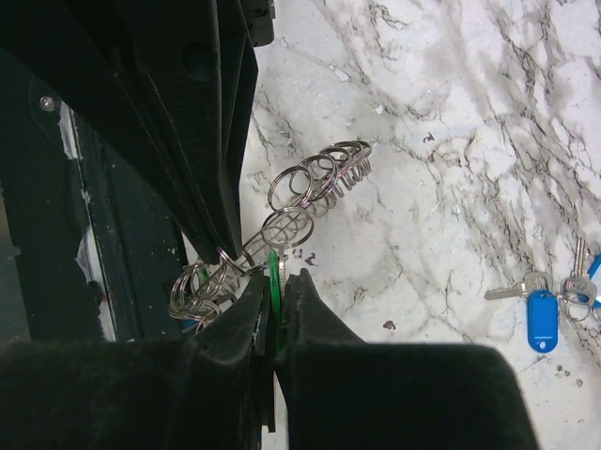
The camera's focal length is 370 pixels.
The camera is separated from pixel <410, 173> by 293mm.
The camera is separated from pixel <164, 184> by 108mm.
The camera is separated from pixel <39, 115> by 289mm.
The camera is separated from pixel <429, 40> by 301mm.
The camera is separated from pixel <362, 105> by 297mm.
